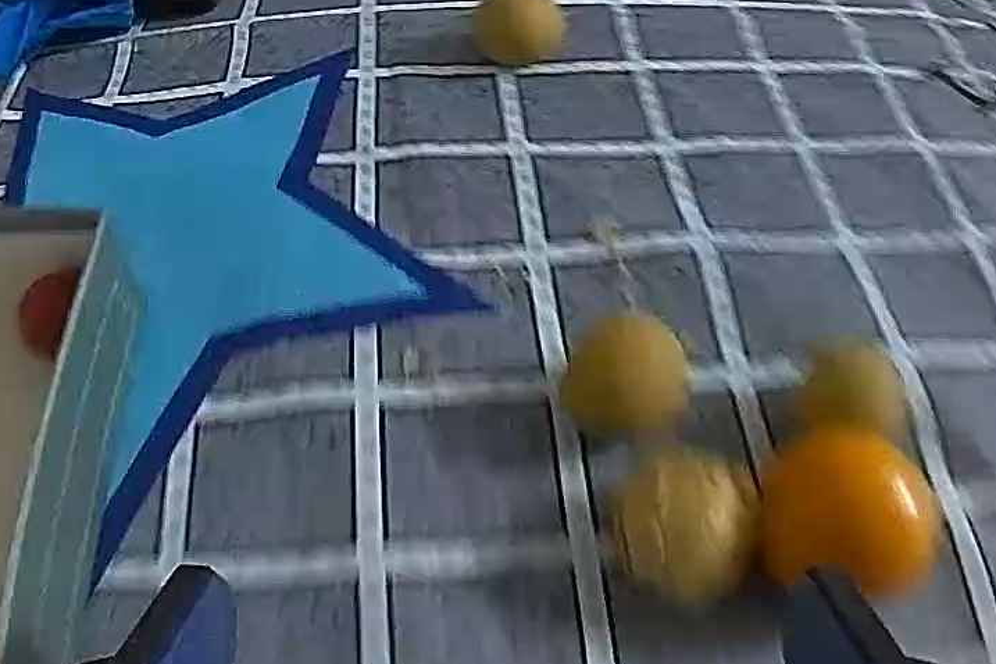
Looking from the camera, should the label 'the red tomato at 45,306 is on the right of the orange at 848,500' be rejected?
Yes.
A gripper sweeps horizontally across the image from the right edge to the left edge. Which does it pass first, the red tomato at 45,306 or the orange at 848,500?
The orange.
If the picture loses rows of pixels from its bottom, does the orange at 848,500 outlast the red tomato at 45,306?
No.
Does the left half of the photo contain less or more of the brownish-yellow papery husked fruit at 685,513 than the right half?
Less.
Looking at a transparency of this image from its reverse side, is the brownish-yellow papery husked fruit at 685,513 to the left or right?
Left.
